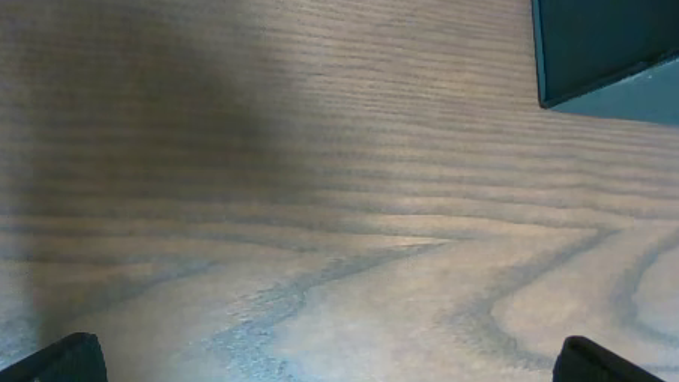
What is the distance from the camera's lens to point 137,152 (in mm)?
190

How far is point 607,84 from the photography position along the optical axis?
23.7cm

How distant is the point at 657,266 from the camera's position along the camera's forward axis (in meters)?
0.287

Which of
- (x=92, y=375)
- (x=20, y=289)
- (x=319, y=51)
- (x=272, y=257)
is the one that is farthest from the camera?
(x=319, y=51)

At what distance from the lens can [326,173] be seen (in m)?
0.219

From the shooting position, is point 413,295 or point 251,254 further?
point 413,295

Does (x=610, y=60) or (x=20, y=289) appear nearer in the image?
(x=20, y=289)

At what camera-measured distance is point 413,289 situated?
0.745 feet

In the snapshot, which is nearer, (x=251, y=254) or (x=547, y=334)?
(x=251, y=254)

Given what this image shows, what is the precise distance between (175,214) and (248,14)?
94mm

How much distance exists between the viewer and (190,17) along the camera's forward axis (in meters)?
0.205

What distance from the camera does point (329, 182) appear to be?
21.8 cm

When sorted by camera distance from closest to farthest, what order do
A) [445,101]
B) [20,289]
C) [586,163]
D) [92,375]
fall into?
[92,375] → [20,289] → [445,101] → [586,163]

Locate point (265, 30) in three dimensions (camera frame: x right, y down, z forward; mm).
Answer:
(-33, -72, 217)

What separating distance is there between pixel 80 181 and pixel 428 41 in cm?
17.4

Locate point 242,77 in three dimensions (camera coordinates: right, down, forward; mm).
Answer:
(-42, -49, 210)

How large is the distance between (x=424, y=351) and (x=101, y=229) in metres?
0.148

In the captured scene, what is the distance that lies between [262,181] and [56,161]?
0.079m

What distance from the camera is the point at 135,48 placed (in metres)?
0.195

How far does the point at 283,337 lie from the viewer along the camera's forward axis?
0.202 m

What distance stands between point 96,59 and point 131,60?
13mm

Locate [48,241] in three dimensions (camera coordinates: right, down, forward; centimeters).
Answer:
(-10.7, 1.8, 17.5)

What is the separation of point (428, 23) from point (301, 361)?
17.5 cm
